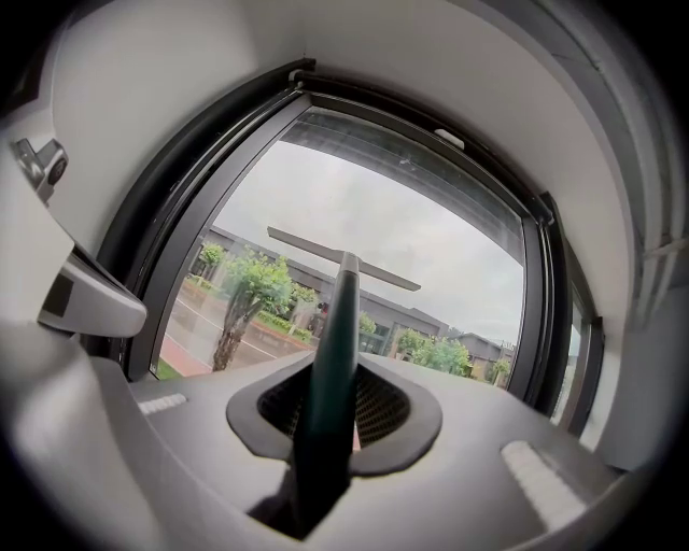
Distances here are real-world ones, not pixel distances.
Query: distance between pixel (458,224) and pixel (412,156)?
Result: 212 mm
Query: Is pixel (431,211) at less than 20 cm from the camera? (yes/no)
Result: no
